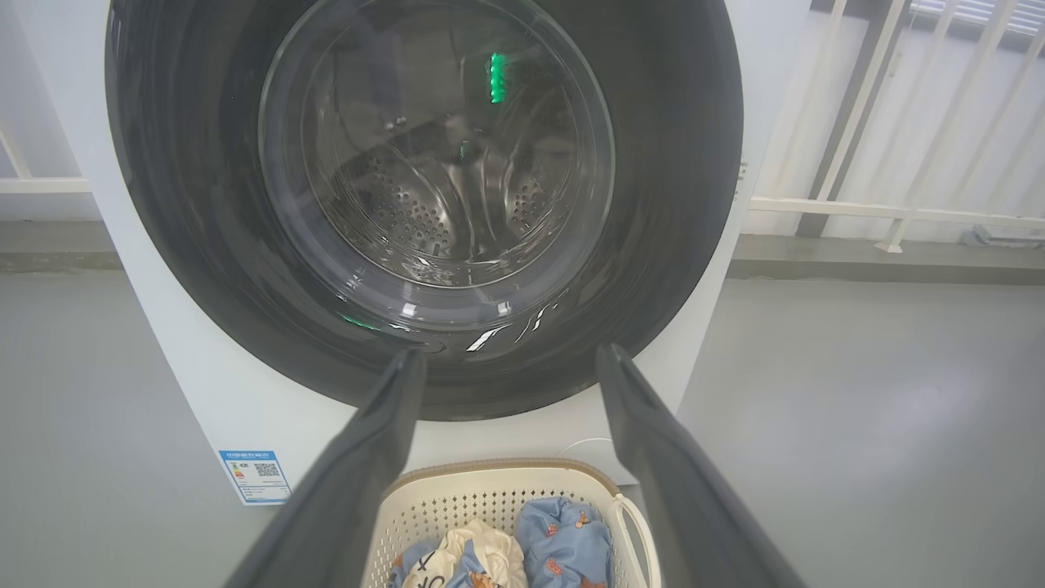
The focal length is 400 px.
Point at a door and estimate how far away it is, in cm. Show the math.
Position in the image: (677, 203)
Opposite edges: (137, 210), (727, 210)
Size in the image = 727 - 137 = 590 px
Real size ≈ 48.2 cm
Distance from the camera = focal length × real size / size in the image = 400 × 48.2 / 590 = 32.7 cm
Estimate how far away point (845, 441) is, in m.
0.752
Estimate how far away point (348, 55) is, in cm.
30.6
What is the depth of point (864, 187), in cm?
144.0
